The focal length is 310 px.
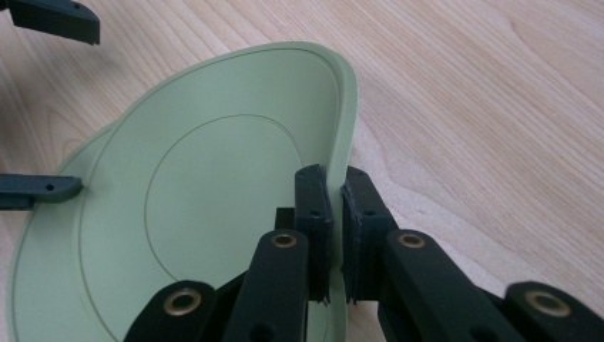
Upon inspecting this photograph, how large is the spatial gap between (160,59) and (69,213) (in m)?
0.104

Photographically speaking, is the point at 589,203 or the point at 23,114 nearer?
the point at 589,203

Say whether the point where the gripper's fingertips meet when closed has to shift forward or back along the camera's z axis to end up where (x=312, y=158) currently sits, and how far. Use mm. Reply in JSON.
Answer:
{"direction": "forward", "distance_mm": 25}

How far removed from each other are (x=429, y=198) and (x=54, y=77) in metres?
0.243

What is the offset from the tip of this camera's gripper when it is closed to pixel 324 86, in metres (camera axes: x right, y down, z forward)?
(0.002, -0.047, 0.028)

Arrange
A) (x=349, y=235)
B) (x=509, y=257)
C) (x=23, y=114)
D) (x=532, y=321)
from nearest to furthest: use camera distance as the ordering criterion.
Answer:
(x=532, y=321)
(x=349, y=235)
(x=509, y=257)
(x=23, y=114)

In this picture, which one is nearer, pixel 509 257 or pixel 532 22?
pixel 509 257

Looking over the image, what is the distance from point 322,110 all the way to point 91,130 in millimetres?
145

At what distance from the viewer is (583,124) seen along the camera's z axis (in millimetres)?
146

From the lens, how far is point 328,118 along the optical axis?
135mm

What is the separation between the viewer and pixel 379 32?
17.7 centimetres

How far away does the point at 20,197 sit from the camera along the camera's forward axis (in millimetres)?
134

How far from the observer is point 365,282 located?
8.1cm

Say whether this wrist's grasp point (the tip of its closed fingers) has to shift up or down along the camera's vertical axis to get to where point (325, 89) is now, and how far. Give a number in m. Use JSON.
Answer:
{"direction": "up", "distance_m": 0.045}

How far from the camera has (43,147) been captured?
7.41 inches

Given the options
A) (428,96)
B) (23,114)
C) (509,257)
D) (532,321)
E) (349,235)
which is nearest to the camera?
(532,321)

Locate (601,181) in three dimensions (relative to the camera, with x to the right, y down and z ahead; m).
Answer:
(0.135, 0.004, 0.138)

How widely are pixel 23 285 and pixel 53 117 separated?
0.104m

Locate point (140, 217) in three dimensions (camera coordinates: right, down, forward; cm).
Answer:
(-7.9, 2.2, 15.2)

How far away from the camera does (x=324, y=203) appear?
0.278 ft

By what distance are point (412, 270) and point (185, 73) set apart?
15.6cm

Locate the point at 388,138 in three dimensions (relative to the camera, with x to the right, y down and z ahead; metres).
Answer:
(0.045, -0.017, 0.158)

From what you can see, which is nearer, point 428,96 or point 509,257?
point 509,257

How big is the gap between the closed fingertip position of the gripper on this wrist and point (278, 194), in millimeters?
34

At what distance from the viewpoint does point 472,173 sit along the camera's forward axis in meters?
0.147

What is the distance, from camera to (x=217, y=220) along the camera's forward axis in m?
0.144

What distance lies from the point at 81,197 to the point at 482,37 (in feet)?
0.753
